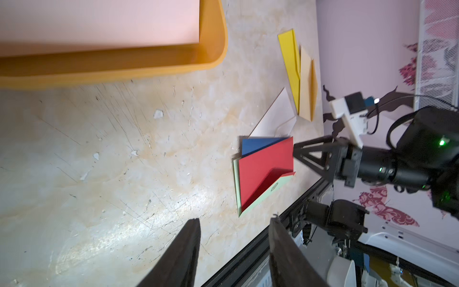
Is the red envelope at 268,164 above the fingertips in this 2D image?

Yes.

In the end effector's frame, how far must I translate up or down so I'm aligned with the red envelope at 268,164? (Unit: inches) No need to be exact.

5 in down.

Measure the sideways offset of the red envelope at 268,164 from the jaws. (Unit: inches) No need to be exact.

3 in right.

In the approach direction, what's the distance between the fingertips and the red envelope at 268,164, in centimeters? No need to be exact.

About 25 cm.

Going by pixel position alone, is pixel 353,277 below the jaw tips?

Yes.

